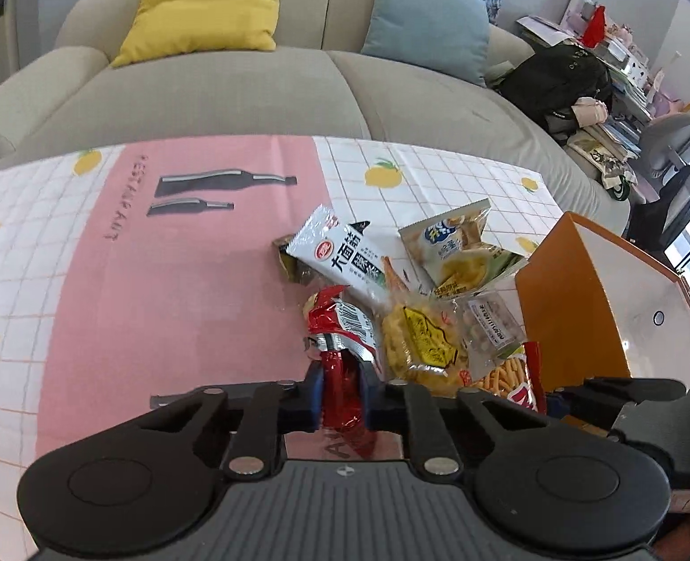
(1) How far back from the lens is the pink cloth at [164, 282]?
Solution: I'd say 0.272 metres.
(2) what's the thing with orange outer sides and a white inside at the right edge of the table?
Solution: It's an open box.
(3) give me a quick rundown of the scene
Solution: A black gripper is reaching over a table where a small pile of packaged snacks sits, with one wrapper between its jaws. The table has a white grid cover with fruit prints and a pink section, and there's an open box on the right. Behind it is a sofa with two cushions, plus a cluttered area with a black bag and papers.
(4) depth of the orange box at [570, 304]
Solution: 0.263 metres from the camera.
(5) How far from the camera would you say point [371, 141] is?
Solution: About 0.510 metres from the camera.
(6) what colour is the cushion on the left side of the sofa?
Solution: Yellow
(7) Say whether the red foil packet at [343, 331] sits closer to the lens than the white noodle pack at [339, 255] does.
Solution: Yes
